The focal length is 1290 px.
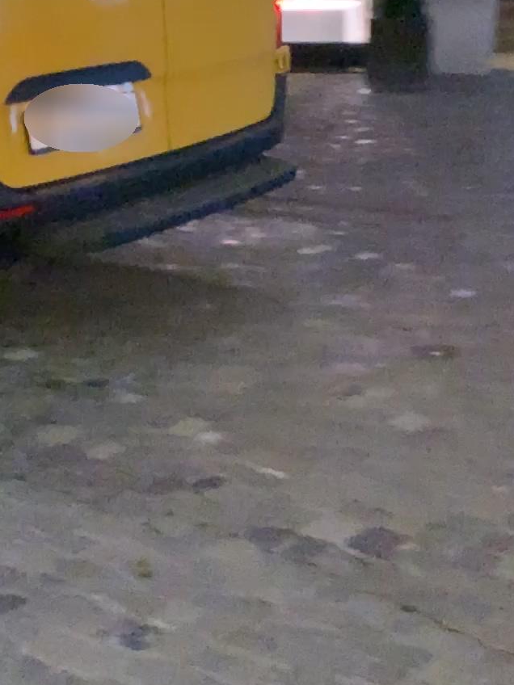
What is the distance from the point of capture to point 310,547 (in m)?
2.86

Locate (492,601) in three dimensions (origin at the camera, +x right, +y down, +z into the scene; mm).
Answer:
(480, 528, 2591)

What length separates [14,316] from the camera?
454cm

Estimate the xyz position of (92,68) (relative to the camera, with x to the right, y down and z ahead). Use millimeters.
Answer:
(-477, -798, 3802)

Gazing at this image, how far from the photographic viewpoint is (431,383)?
12.2ft

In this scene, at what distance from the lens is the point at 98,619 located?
2.58 meters

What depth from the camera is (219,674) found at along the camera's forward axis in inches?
93.8

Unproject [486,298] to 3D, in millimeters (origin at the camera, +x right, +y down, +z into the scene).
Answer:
(806, -155, 4492)

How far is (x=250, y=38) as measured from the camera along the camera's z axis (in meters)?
4.17

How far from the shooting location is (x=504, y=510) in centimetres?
296

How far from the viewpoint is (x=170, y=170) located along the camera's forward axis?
159 inches

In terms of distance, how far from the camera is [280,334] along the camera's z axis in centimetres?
420
